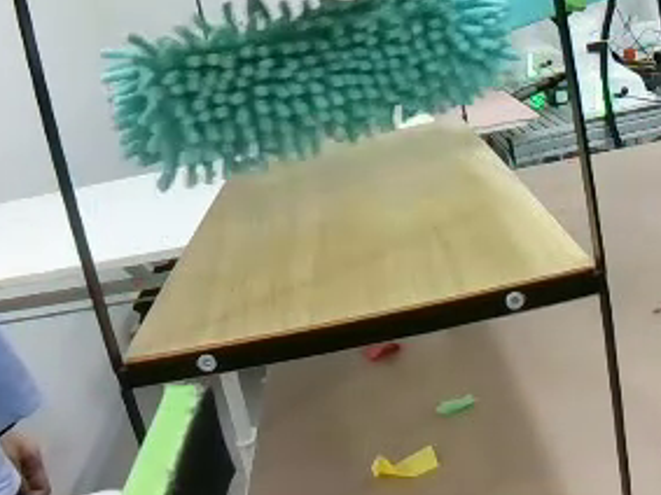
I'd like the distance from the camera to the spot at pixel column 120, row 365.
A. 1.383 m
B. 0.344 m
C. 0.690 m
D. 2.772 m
B.

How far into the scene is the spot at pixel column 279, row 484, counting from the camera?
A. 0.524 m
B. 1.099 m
A.

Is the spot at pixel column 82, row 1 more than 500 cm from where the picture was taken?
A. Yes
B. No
B.

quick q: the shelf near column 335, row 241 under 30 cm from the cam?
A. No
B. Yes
A.

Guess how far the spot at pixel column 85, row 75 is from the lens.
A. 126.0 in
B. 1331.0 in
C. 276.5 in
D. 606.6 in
A.

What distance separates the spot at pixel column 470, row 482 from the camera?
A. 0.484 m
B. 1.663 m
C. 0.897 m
A.

